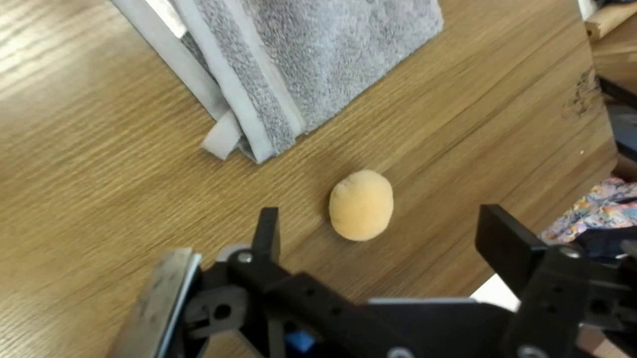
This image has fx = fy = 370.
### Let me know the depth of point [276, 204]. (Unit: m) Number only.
0.263

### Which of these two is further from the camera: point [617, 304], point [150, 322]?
point [617, 304]

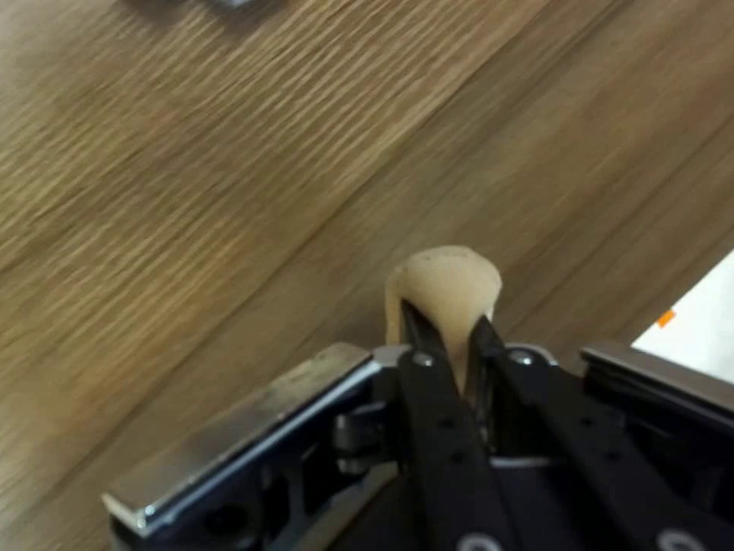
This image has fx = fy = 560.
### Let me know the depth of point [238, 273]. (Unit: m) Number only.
0.203

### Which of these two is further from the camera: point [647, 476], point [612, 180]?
point [612, 180]

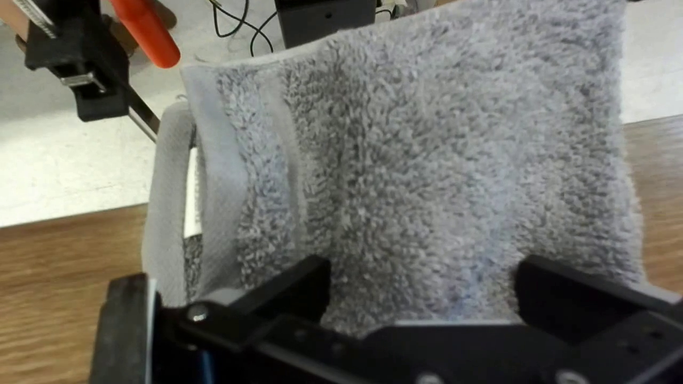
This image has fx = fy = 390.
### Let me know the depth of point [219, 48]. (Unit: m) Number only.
1.137

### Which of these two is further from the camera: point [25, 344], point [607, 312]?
point [25, 344]

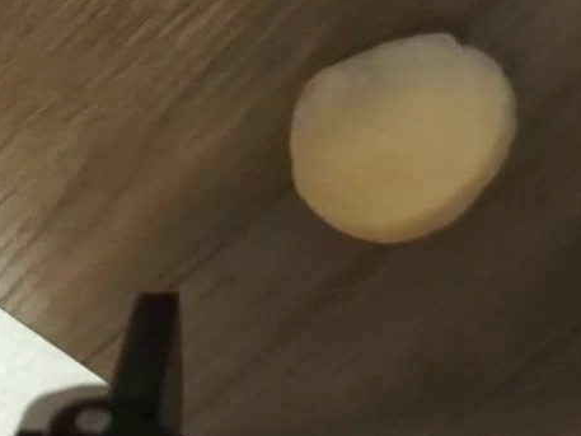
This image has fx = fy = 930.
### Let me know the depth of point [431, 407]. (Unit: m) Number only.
0.276

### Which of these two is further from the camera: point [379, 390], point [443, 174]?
point [379, 390]

